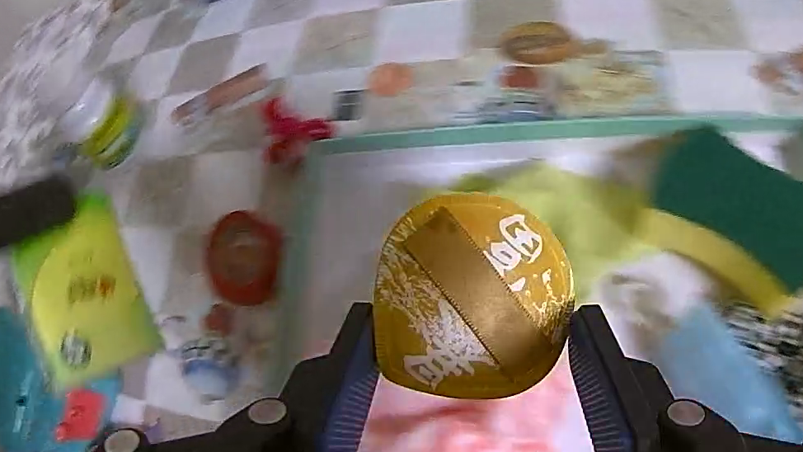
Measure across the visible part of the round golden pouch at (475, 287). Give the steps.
Actual span ≈ 4.9 cm
Opposite edges: (455, 398), (492, 195)
Span in the image = √((492 - 455)² + (398 - 195)²) = 206 px
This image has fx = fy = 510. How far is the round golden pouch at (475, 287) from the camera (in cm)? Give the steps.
Distance = focal length · actual span / span in the image = 510 · 4.9 / 206 = 12.1 cm
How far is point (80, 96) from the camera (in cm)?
28.2
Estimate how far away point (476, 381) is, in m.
0.111
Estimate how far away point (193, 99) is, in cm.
37.0
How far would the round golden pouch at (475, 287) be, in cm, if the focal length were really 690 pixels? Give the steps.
Distance = focal length · actual span / span in the image = 690 · 4.9 / 206 = 16.4 cm
